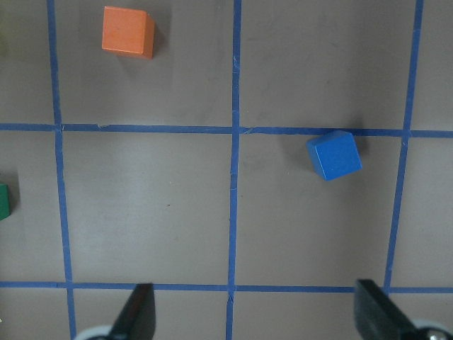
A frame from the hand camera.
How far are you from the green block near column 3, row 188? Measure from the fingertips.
~44.8 centimeters

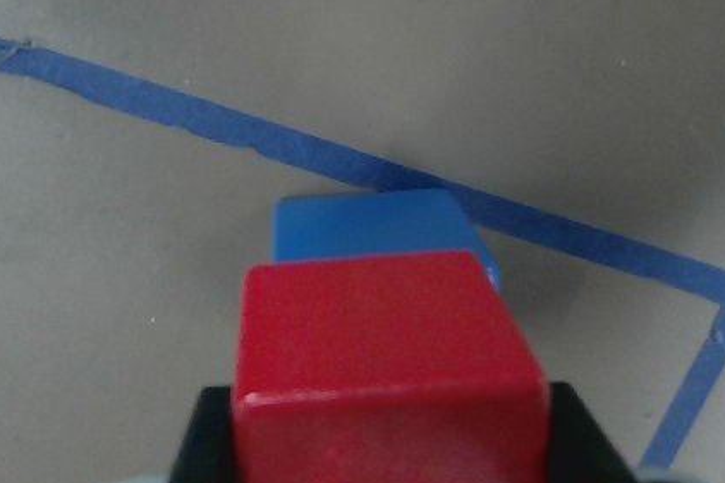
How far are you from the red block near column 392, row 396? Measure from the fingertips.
~3.5 centimeters

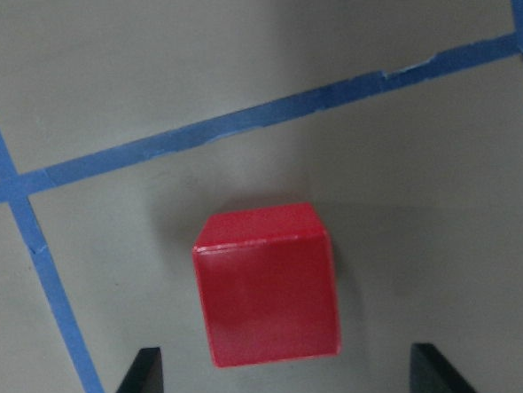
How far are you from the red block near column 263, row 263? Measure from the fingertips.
~4.0 centimeters

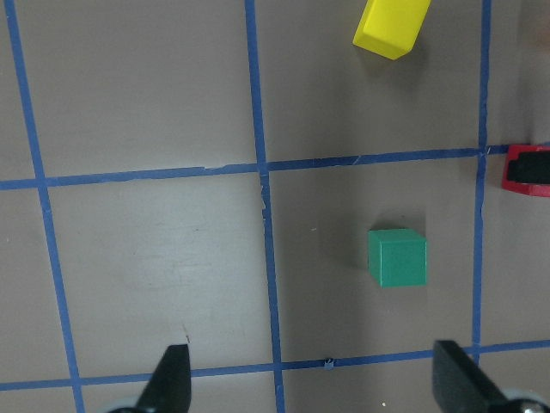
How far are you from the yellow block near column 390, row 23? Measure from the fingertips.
~31.9 centimeters

